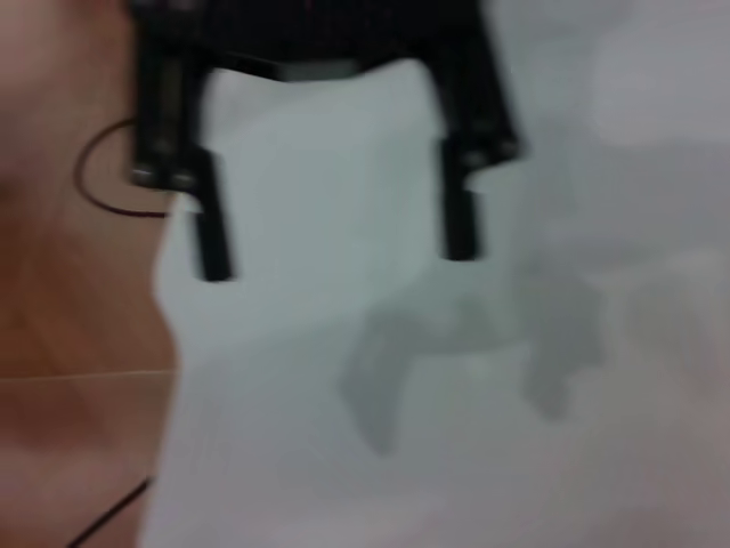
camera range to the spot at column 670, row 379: 26.6 cm
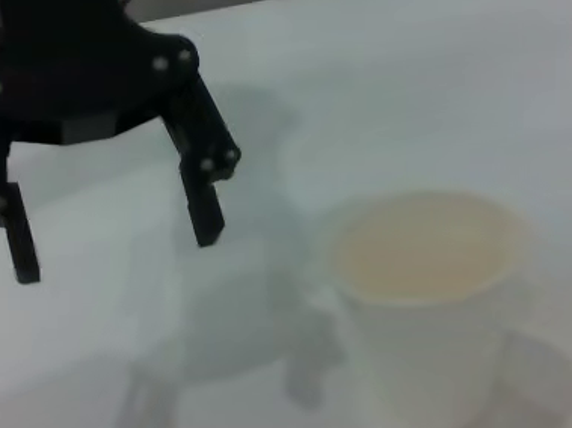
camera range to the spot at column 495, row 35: 68.0 cm
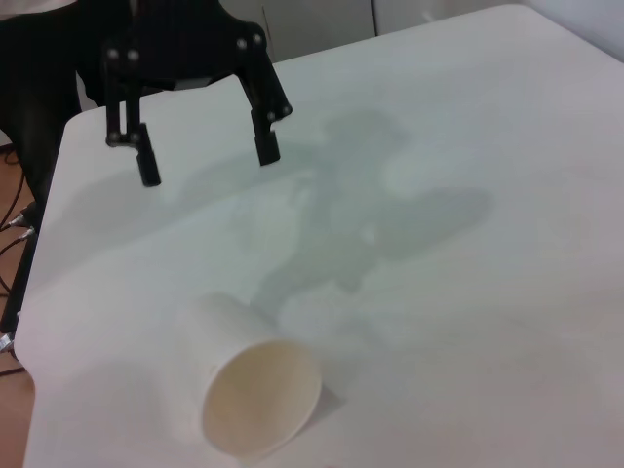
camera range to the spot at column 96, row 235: 53.8 cm
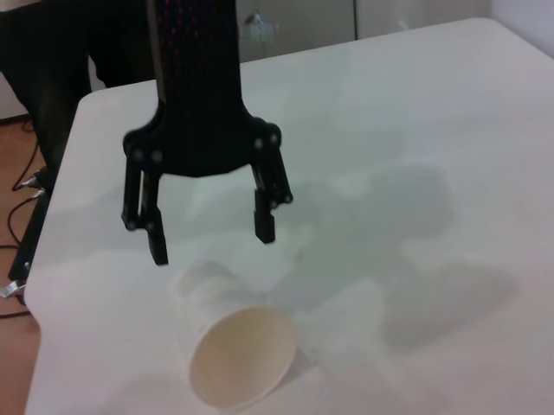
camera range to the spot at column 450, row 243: 44.2 cm
